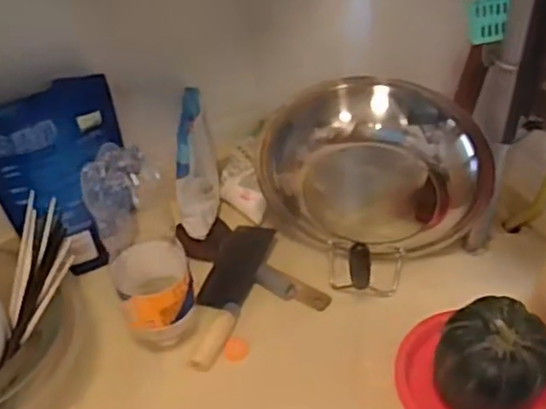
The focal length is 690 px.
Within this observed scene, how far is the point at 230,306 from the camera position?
3.040ft

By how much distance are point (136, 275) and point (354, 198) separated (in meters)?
0.314

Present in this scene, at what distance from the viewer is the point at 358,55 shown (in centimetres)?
96.2

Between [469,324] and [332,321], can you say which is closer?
[469,324]

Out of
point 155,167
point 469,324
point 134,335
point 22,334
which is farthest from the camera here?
point 155,167

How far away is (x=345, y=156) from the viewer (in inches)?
36.31

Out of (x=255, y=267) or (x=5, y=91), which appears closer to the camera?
(x=5, y=91)

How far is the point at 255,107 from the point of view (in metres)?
1.100

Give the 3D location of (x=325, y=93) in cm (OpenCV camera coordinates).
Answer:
(6.8, -13.8, 88.8)

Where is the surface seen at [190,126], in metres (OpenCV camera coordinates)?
(-0.109, -0.103, 0.962)

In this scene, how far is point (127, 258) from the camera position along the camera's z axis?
0.800 meters

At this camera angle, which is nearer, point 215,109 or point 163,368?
point 163,368

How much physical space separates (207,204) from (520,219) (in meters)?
0.456

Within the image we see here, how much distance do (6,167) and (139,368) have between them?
297 millimetres

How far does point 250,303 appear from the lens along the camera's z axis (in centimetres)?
92.8

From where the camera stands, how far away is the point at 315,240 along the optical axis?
0.962 m

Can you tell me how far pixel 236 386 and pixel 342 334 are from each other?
155 millimetres

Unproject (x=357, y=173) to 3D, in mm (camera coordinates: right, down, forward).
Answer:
(115, -41, 934)

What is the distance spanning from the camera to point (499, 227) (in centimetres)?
101.3

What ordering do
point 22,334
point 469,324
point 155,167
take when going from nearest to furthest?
point 469,324
point 22,334
point 155,167

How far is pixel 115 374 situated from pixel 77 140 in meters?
0.302

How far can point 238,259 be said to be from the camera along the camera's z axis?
0.987 m

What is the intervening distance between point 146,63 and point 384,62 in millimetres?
353
